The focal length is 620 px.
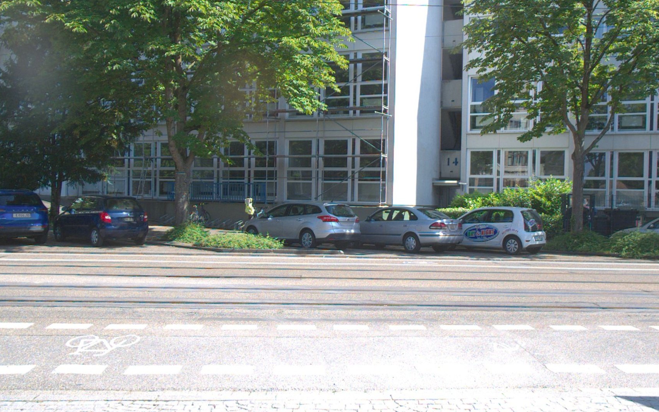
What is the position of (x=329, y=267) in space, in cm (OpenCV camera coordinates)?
(0, 136, 1444)

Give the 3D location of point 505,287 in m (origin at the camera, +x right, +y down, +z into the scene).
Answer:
(3.29, 1.45, 11.59)

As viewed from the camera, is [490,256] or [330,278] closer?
[330,278]

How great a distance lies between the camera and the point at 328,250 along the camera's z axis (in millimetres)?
18496

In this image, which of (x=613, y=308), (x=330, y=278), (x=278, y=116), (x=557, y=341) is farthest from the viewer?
(x=278, y=116)

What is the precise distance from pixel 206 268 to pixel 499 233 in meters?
10.0

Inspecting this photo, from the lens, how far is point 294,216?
1998cm

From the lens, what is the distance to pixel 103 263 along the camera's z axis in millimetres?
14604

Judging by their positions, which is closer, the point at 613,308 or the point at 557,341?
the point at 557,341

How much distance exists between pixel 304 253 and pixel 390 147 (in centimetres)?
1090

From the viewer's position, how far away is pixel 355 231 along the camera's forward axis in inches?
772

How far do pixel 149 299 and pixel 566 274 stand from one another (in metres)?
9.18

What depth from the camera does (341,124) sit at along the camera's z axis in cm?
2865

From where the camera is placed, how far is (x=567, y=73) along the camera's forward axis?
20201mm

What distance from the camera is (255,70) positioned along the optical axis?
24.5m

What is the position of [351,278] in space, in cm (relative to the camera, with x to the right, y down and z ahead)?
(44, 139, 1244)

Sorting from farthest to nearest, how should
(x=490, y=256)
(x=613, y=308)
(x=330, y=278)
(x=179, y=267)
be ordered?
(x=490, y=256)
(x=179, y=267)
(x=330, y=278)
(x=613, y=308)

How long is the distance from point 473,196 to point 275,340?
24.7 meters

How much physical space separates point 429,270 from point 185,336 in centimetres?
774

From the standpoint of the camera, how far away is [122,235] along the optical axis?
18931 millimetres

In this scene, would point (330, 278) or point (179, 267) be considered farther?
point (179, 267)

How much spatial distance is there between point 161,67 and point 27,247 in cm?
861

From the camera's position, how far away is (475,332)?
7.69 meters
